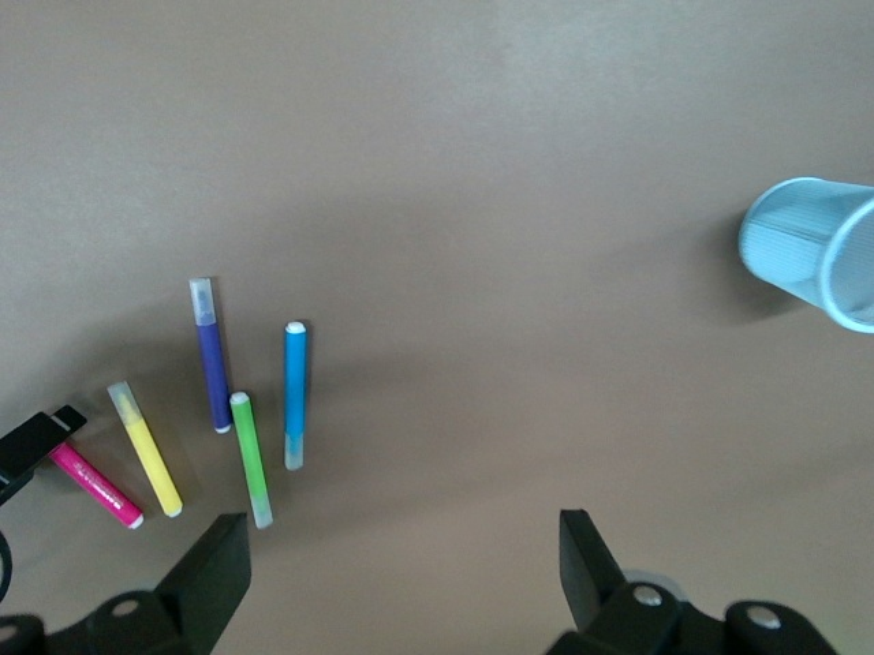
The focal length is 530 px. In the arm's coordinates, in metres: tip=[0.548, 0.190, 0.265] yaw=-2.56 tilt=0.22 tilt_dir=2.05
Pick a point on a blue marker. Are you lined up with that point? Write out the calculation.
Blue marker: at (295, 330)
Where the gripper would land: (430, 294)
Error right in the picture ≈ -0.106 m
Error up in the picture ≈ -0.026 m
Picture right, in the arm's axes = (cos(yaw), sin(yaw)) = (cos(-2.56), sin(-2.56)) = (-0.836, -0.549)
Picture up, in the arm's axes = (-sin(yaw), cos(yaw)) = (0.549, -0.836)
Move = error right × picture right + error up × picture up = -0.106 × (-0.836, -0.549) + (-0.026) × (0.549, -0.836) = (0.074, 0.080) m
Target = tip + move = (0.548, 0.190) + (0.074, 0.080) = (0.622, 0.270) m
Length of the move = √(0.074² + 0.080²) = 0.109 m
Lined up (within 0.02 m)? 0.109 ≥ 0.02, so no
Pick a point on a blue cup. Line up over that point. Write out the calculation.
Blue cup: at (809, 228)
Where the gripper would land: (430, 294)
Error right in the picture ≈ 0.244 m
Error up in the picture ≈ 0.060 m
Picture right, in the arm's axes = (cos(yaw), sin(yaw)) = (cos(-2.56), sin(-2.56)) = (-0.836, -0.549)
Picture up, in the arm's axes = (-sin(yaw), cos(yaw)) = (0.549, -0.836)
Move = error right × picture right + error up × picture up = 0.244 × (-0.836, -0.549) + 0.060 × (0.549, -0.836) = (-0.171, -0.184) m
Target = tip + move = (0.548, 0.190) + (-0.171, -0.184) = (0.377, 0.006) m
Length of the move = √((-0.171)² + (-0.184)²) = 0.251 m
Lined up before the move (within 0.02 m)? 0.251 ≥ 0.02, so no
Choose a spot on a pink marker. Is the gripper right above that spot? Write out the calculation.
Pink marker: at (89, 478)
Where the gripper would land: (430, 294)
Error right in the picture ≈ -0.301 m
Error up in the picture ≈ -0.163 m
Picture right, in the arm's axes = (cos(yaw), sin(yaw)) = (cos(-2.56), sin(-2.56)) = (-0.836, -0.549)
Picture up, in the arm's axes = (-sin(yaw), cos(yaw)) = (0.549, -0.836)
Move = error right × picture right + error up × picture up = -0.301 × (-0.836, -0.549) + (-0.163) × (0.549, -0.836) = (0.162, 0.302) m
Target = tip + move = (0.548, 0.190) + (0.162, 0.302) = (0.710, 0.492) m
Length of the move = √(0.162² + 0.302²) = 0.343 m
Lined up (within 0.02 m)? 0.343 ≥ 0.02, so no
